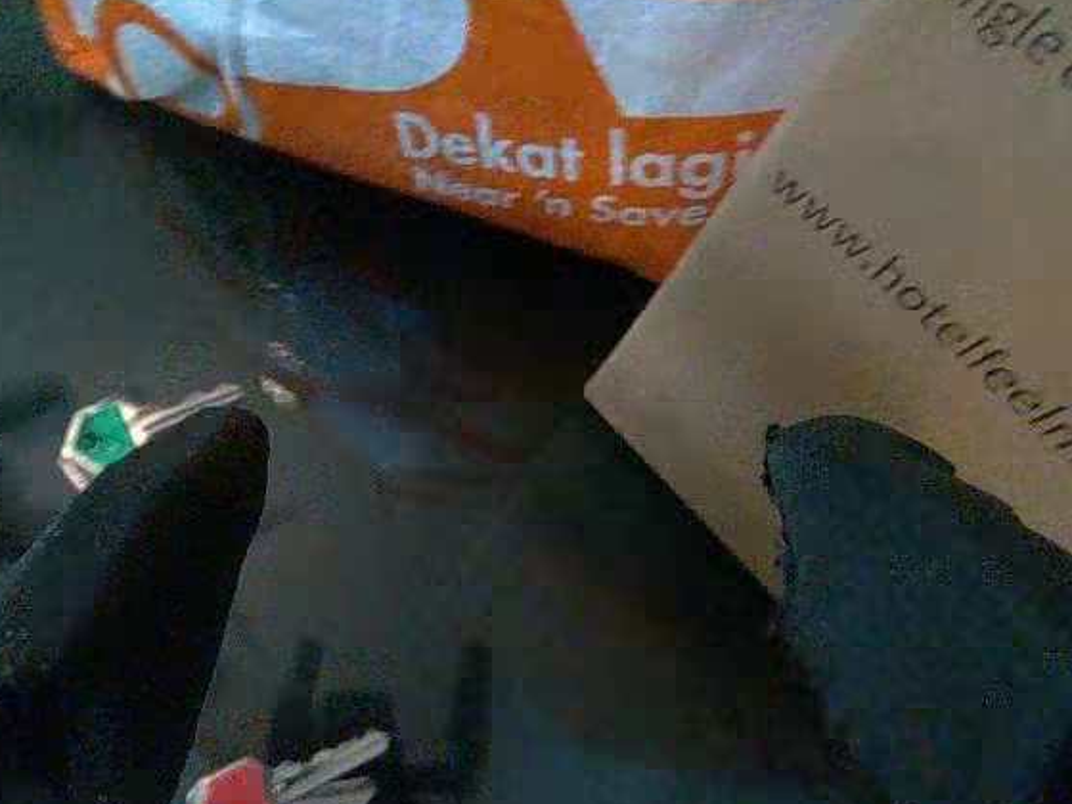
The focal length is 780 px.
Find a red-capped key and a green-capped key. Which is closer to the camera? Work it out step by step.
Red-capped key: at (238, 799), depth ≈ 19.7 cm
Green-capped key: at (104, 431), depth ≈ 23.1 cm
Compare the depths: 19.7 < 23.1
Closer: red-capped key
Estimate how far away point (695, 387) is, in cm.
20.9
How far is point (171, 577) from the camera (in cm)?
7.3
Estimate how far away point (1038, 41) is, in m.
0.105
